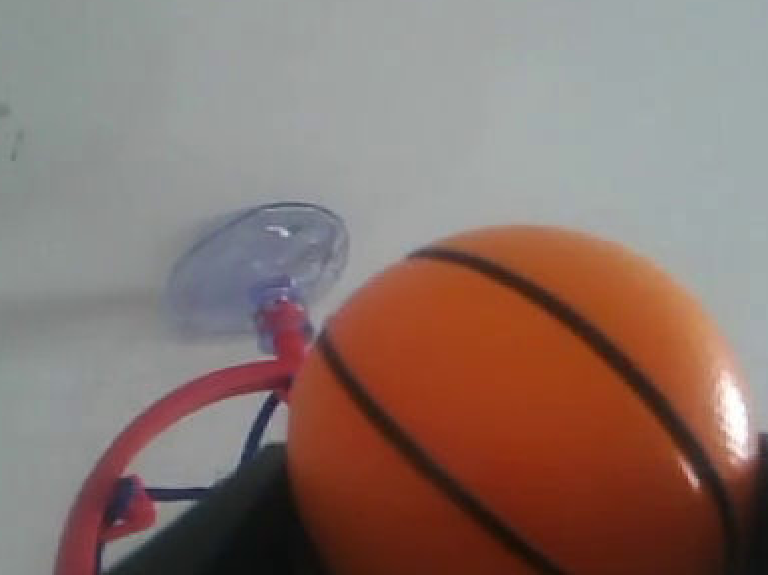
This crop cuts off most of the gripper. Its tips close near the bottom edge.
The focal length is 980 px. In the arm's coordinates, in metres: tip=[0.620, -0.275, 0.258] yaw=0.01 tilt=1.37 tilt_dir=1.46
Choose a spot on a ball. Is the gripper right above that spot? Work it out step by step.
Ball: pixel (524, 474)
Spot straight below the gripper: (536, 553)
Gap right in the image ≈ -0.012 m
Gap up in the image ≈ -0.009 m (measured in the arm's xy plane; from this camera angle, the point appears above the landing spot)
Image right, in the arm's axes = (cos(yaw), sin(yaw)) = (cos(0.01), sin(0.01)) = (1.000, 0.010)
Image up, in the arm's axes = (-sin(yaw), cos(yaw)) = (-0.010, 1.000)
Move = gap right * image right + gap up * image up = -0.012 * (1.000, 0.010) + (-0.009) * (-0.010, 1.000) = (-0.012, -0.009) m
Target = tip + move = (0.620, -0.275) + (-0.012, -0.009) = (0.608, -0.284) m
Length of the move = sqrt((-0.012)^2 + (-0.009)^2) = 0.015 m
Lined up (within 0.02 m)? 0.015 < 0.02, so yes
